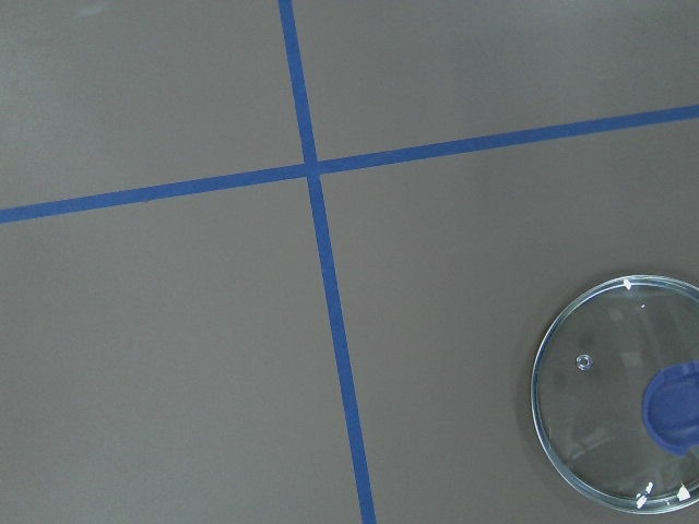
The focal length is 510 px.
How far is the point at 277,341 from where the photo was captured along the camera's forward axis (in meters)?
0.376

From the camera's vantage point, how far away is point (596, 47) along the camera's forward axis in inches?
15.44

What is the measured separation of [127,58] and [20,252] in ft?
0.541

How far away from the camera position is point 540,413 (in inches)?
14.76

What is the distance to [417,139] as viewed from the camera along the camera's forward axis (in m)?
0.385

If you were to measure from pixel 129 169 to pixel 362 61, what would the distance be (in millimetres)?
193

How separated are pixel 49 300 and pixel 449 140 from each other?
32.0 cm

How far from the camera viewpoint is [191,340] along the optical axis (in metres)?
0.374

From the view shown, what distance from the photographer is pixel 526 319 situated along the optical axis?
383 mm

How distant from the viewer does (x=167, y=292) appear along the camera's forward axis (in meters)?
0.375

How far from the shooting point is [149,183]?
0.377 metres

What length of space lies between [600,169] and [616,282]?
87 millimetres

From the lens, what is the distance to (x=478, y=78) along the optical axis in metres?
0.388

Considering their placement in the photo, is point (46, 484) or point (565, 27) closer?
point (46, 484)

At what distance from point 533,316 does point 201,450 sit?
0.874ft

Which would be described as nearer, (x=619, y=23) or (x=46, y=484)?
(x=46, y=484)

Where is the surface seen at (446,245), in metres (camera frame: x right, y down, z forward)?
(0.073, -0.014, 0.383)

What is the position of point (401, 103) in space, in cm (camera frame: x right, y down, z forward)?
(3.9, -12.3, 38.6)

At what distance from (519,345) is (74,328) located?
0.330m

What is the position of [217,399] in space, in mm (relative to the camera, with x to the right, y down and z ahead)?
(-97, 99, 373)
